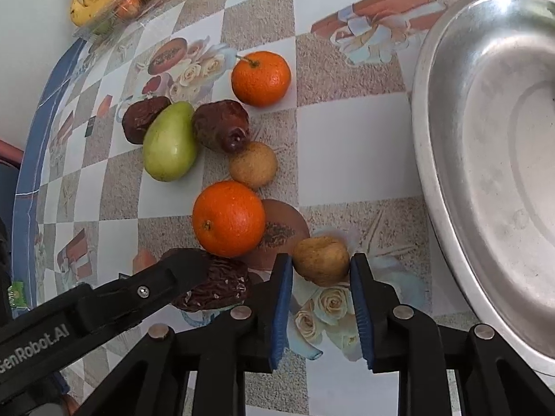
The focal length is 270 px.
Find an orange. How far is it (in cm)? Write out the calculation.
Position in the image: (227, 212)
Edges: (228, 181), (228, 257)
Apparent size = 257 - 181 = 76 px
True size ≈ 3.7 cm
Distance from the camera = focal length × true size / apparent size = 270 × 3.7 / 76 = 13.1 cm
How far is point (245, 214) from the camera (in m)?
0.12
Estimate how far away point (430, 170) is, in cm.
9.9
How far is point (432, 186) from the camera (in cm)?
9.8
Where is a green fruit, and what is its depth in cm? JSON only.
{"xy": [168, 142], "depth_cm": 14.0}
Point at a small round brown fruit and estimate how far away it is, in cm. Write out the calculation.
Position in the image: (252, 166)
Edges: (235, 180), (273, 152)
Apparent size = √((273 - 235)² + (180 - 152)²) = 47 px
True size ≈ 2.5 cm
Distance from the camera = focal length × true size / apparent size = 270 × 2.5 / 47 = 14.4 cm
